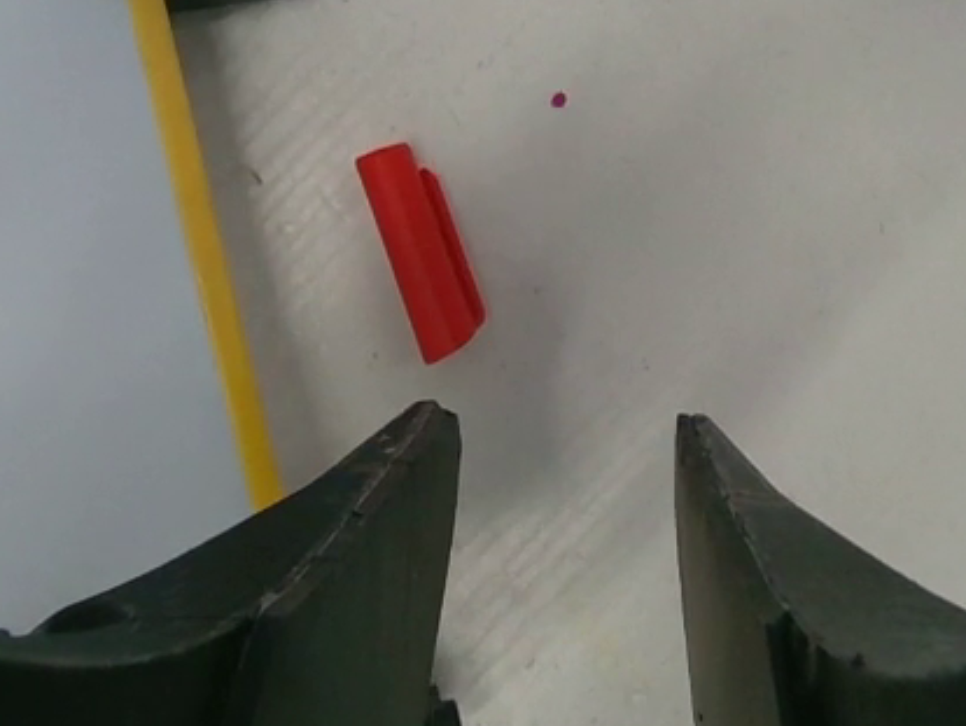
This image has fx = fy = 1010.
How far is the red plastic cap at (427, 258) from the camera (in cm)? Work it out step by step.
Actual size ≈ 4.1 cm
Endpoints: (389, 145), (458, 348)
Size in the image = √((458 − 389)² + (348 − 145)²) = 214 px
Distance from the camera = focal length × actual size ÷ size in the image = 1010 × 4.1 ÷ 214 = 19.4 cm
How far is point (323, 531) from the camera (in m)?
0.10
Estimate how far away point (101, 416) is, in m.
0.16
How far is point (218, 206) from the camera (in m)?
0.19
